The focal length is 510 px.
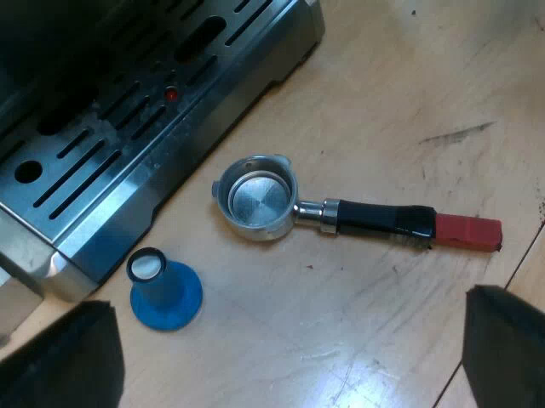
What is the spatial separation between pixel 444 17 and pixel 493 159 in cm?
16.1

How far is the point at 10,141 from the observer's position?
372 millimetres

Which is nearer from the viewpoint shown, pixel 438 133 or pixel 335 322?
pixel 335 322

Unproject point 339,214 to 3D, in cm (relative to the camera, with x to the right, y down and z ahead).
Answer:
(4.5, -0.2, 38.1)

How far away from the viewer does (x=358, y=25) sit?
0.494 metres

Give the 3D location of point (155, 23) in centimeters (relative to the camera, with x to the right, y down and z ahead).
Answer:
(-10.0, -15.8, 42.2)

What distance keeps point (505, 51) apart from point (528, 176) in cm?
13.3

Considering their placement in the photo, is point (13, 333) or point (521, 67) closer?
point (13, 333)

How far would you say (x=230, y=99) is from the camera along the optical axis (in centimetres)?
40.0

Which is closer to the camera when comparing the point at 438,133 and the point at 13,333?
the point at 13,333

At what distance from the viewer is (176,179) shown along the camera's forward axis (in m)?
0.392

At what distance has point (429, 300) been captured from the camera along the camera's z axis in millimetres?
376

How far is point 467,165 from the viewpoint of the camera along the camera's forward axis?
1.395ft

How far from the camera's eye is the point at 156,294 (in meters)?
0.329

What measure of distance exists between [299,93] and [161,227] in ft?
0.561

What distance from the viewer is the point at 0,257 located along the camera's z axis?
342mm

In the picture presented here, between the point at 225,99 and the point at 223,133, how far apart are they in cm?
5.0
